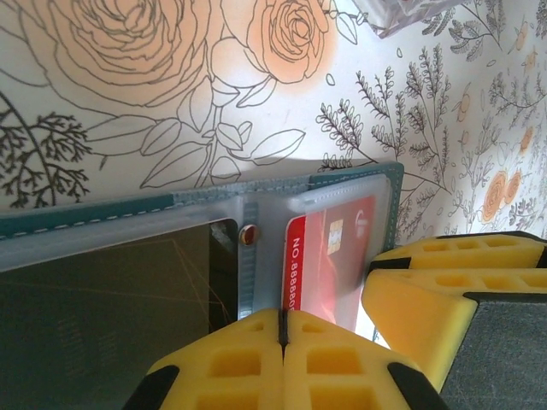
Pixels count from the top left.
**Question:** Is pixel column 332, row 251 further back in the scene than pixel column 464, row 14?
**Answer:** No.

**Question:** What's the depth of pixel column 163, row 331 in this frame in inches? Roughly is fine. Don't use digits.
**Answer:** Three inches.

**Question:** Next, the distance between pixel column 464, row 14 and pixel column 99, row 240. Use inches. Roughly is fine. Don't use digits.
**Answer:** Six inches.

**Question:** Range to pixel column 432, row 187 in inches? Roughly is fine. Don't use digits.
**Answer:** Seven inches.

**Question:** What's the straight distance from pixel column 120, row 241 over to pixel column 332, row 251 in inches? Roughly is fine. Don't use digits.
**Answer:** Three inches.

